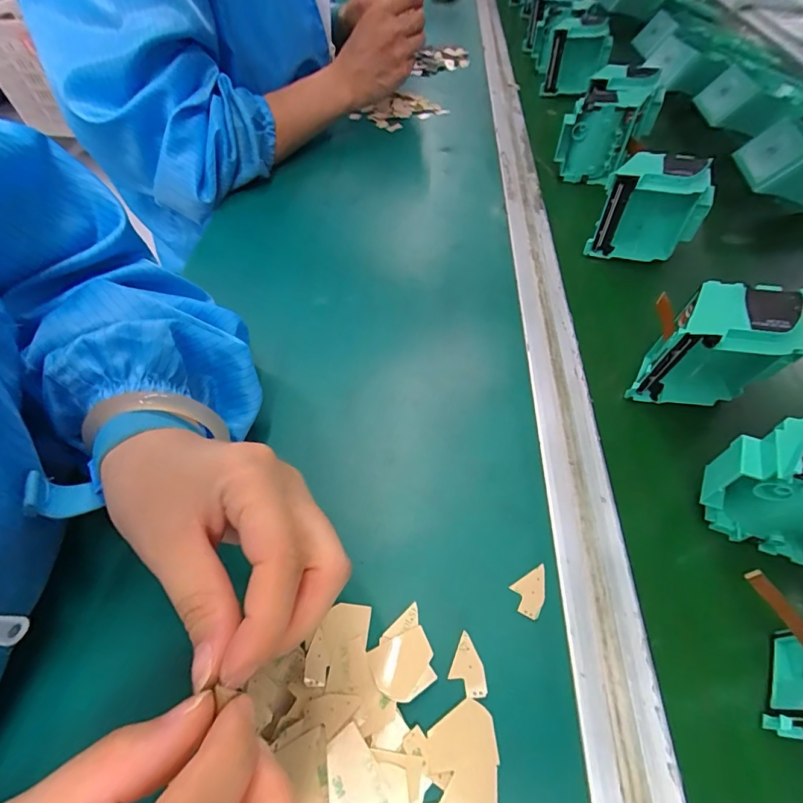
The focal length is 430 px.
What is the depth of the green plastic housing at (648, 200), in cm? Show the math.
Edge pixels: (584, 255), (710, 159)
Physical span ≈ 13.0 cm
Apparent span = sqrt((710 - 584)^2 + (255 - 159)^2) = 158 px
Depth = focal length * physical span / apparent span = 430 * 13.0 / 158 = 35.4 cm
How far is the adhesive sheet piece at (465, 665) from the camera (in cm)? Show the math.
Edge pixels: (464, 631), (474, 699)
Physical span ≈ 3.3 cm
Apparent span = sqrt((474 - 464)^2 + (699 - 631)^2) = 69 px
Depth = focal length * physical span / apparent span = 430 * 3.3 / 69 = 20.6 cm
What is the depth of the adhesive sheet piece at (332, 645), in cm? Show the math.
Edge pixels: (369, 607), (305, 684)
Physical span ≈ 4.9 cm
Apparent span = sqrt((369 - 305)^2 + (684 - 607)^2) = 100 px
Depth = focal length * physical span / apparent span = 430 * 4.9 / 100 = 21.1 cm
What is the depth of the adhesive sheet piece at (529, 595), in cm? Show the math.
Edge pixels: (533, 568), (535, 620)
Physical span ≈ 2.7 cm
Apparent span = sqrt((535 - 533)^2 + (620 - 568)^2) = 52 px
Depth = focal length * physical span / apparent span = 430 * 2.7 / 52 = 22.3 cm
